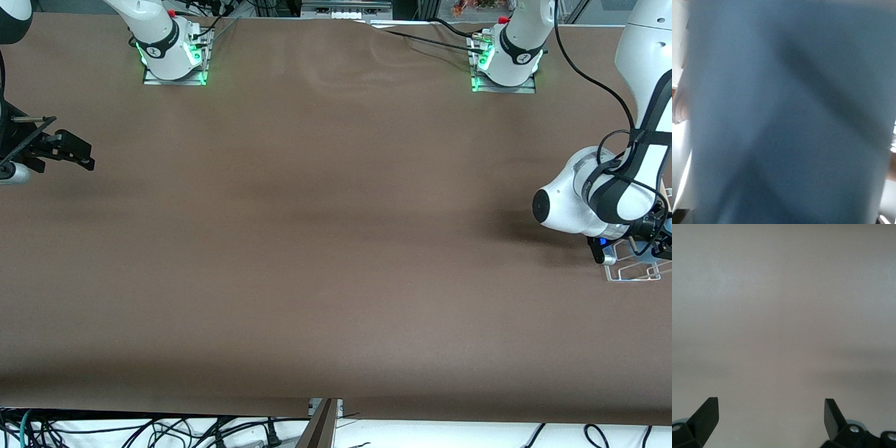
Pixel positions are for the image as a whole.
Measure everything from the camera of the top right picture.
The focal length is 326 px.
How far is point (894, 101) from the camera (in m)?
0.112
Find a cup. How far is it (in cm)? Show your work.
Location: (794, 144)
Opposite edges: (691, 144), (889, 148)
Apparent size = √((889 - 691)² + (148 - 144)²) = 198 px
Real size ≈ 7.2 cm
Depth = focal length × real size / apparent size = 326 × 7.2 / 198 = 11.9 cm
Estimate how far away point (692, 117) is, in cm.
11.8
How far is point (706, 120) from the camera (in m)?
0.116
